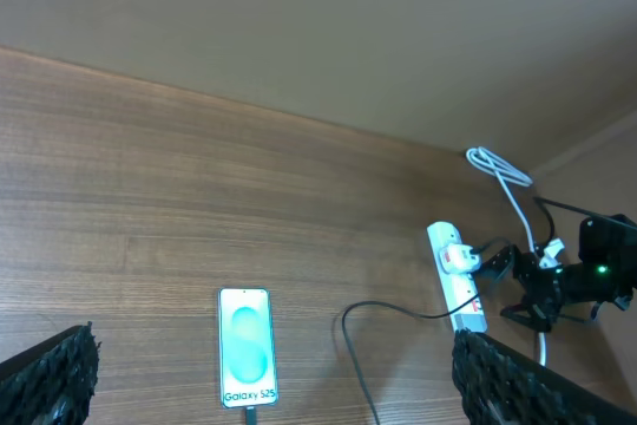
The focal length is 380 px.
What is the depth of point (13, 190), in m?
0.472
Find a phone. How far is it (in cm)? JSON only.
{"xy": [247, 335], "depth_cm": 49.4}
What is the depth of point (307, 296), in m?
0.564
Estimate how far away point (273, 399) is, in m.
0.470
